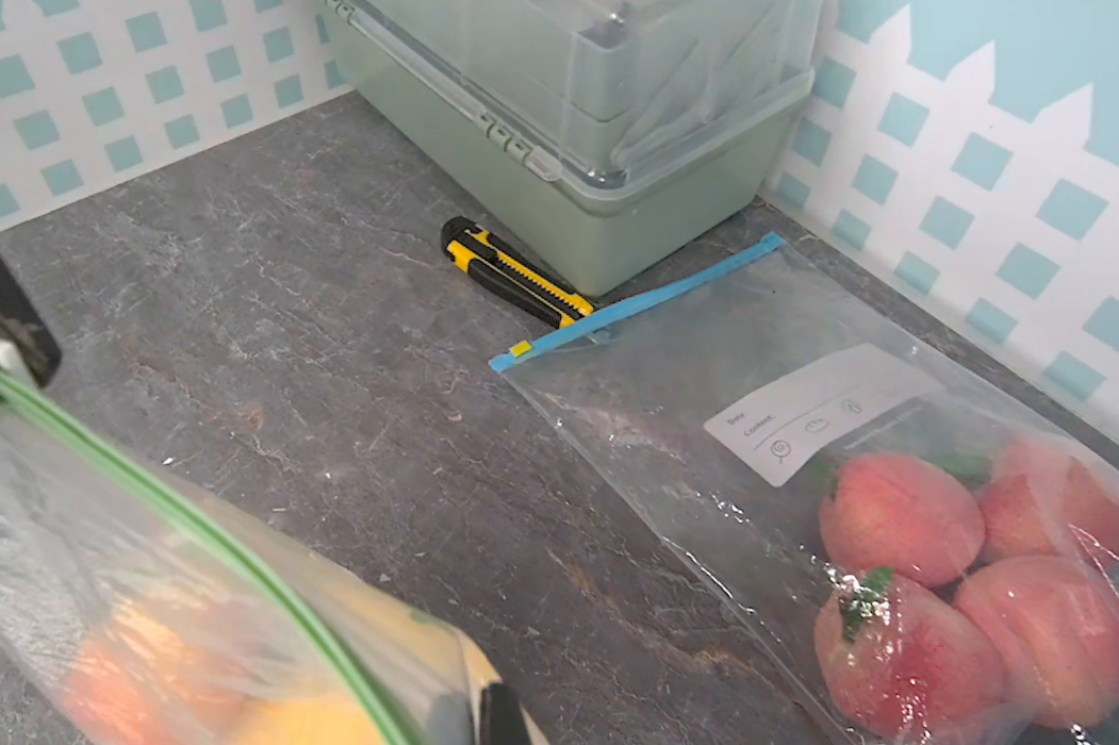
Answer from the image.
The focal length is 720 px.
the peach @ <1045, 607> aperture needed	60 millimetres
depth of the peach @ <1045, 607>	330 millimetres
